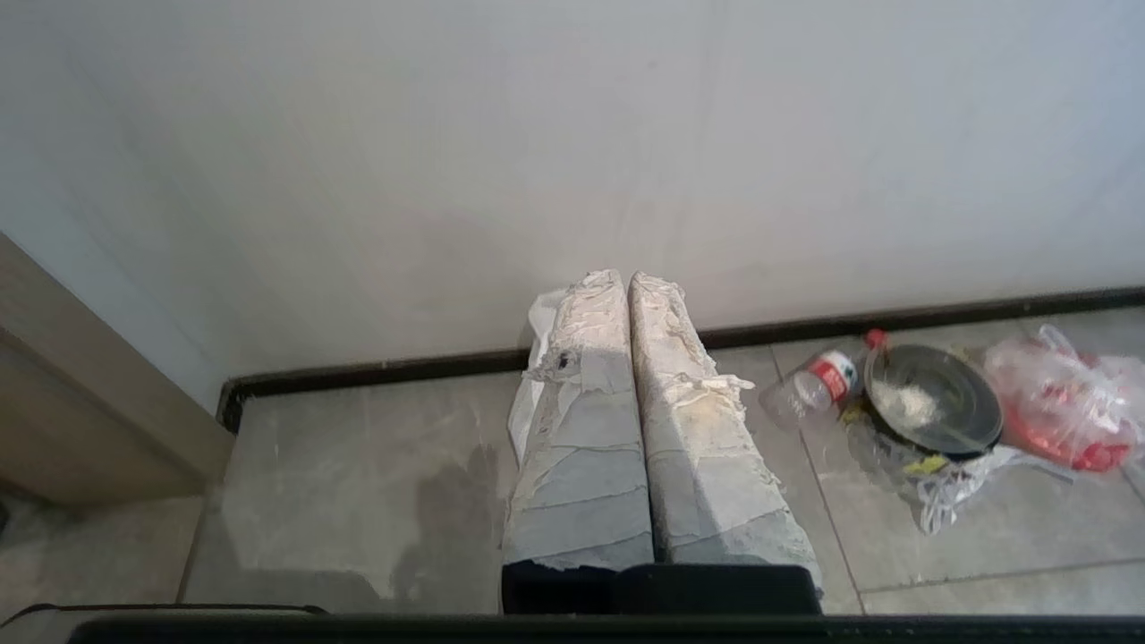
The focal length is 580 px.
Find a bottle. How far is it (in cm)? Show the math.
Pixel: (825, 381)
Edge pixels: (815, 357), (842, 400)
Size in pixels = sqrt((842 - 815)^2 + (400 - 357)^2) = 51 px
True size: about 6.7 cm
Depth = focal length * true size / size in pixels = 580 * 6.7 / 51 = 76.2 cm
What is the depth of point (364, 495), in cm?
76.9
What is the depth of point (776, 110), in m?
0.583
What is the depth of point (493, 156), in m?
0.587
